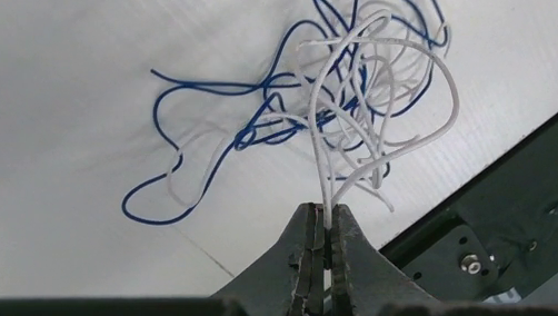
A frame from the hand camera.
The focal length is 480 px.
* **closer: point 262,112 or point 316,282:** point 316,282
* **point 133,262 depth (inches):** 11.5
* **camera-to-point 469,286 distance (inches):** 13.5
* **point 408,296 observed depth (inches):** 3.0
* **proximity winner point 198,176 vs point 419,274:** point 198,176
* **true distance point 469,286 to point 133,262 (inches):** 9.2
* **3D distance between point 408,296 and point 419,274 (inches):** 10.7
